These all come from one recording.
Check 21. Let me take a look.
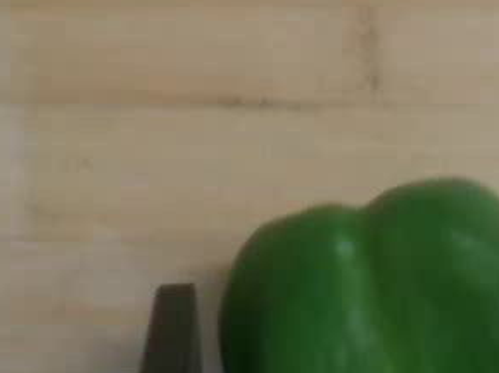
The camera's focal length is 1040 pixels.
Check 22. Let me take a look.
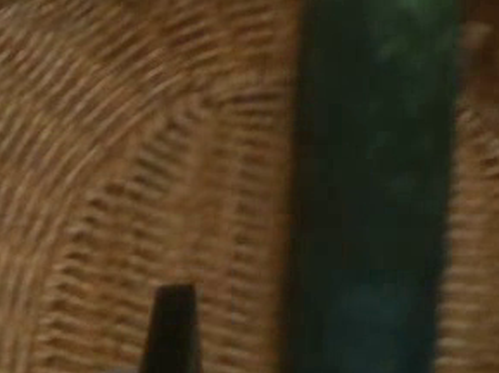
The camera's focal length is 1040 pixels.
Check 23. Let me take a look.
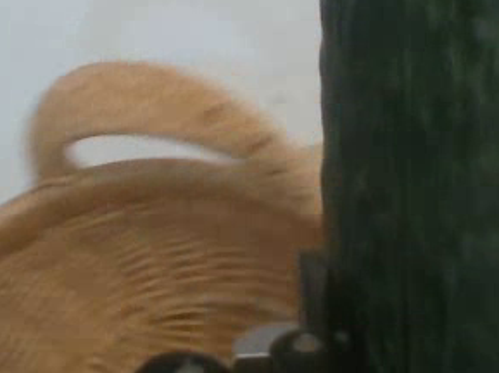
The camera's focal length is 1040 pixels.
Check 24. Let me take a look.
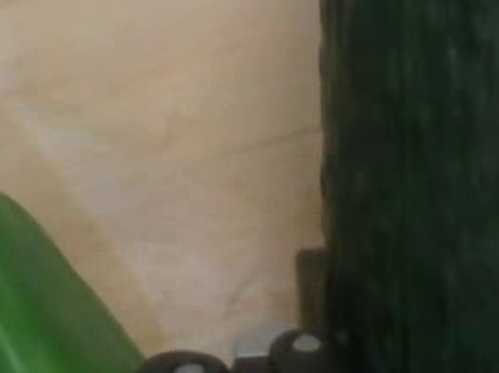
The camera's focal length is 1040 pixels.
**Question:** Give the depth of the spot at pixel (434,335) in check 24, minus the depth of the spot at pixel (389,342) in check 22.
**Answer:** -9.0cm

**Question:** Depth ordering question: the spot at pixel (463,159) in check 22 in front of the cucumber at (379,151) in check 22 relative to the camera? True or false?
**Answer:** False

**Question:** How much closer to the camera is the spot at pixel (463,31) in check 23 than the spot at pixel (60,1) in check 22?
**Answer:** 16.2cm

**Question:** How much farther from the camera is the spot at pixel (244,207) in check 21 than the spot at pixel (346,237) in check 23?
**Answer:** 8.5cm

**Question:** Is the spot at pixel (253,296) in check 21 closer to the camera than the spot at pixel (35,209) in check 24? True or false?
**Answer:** True

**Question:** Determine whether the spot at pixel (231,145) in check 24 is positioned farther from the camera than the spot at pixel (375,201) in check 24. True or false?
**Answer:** True

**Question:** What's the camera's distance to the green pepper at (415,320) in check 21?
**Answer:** 17.3cm

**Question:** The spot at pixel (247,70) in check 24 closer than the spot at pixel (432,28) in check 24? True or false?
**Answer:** False

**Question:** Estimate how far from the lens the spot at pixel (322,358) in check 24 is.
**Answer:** 13.5cm

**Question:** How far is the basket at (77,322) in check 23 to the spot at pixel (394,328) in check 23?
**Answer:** 30.4cm

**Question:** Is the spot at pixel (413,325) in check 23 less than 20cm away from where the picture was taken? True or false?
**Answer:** True

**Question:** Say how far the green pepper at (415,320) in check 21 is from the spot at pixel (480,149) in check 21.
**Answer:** 7.7cm

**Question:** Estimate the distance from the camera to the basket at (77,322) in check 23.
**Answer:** 44.1cm

